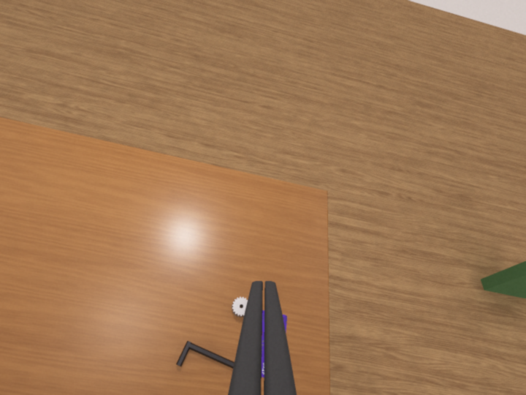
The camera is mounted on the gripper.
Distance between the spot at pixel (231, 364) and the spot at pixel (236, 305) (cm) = 7.6
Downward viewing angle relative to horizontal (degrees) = 54
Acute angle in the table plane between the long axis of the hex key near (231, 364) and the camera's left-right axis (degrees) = 20
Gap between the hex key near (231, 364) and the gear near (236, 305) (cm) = 5.5
